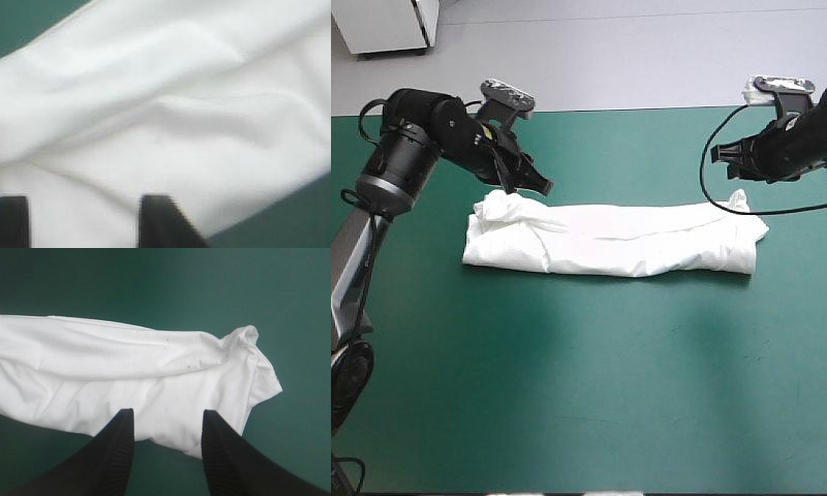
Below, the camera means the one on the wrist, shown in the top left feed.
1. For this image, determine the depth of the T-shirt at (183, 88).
12.4 in.
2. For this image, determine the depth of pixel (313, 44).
12.9 in.
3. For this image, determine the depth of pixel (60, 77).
11.7 in.
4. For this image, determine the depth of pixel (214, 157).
12.3 in.
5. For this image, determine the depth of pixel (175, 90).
12.3 in.
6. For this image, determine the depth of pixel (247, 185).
12.5 in.
